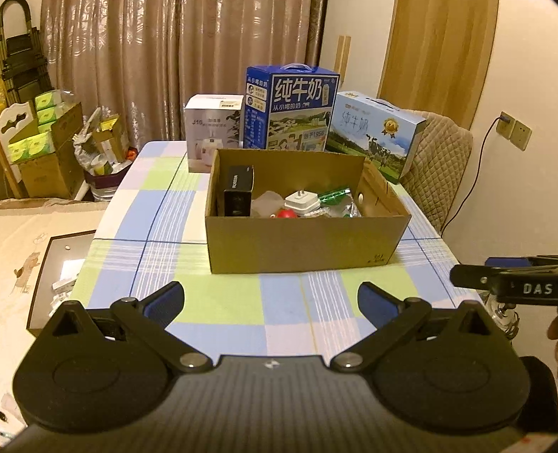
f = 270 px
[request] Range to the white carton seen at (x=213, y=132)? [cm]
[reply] Roughly 59.1 centimeters.
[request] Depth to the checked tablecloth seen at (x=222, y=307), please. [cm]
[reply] Roughly 39.0 centimeters.
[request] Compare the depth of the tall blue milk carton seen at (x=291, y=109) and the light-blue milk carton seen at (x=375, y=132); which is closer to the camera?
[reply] The tall blue milk carton.
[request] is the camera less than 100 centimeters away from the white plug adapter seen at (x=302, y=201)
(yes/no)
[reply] Yes.
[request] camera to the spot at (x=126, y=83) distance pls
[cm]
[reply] Roughly 128.1 centimeters.
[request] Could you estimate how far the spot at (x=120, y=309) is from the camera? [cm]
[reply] Roughly 7.9 centimeters.
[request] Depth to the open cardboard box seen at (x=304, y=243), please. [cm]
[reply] Roughly 41.1 centimeters.
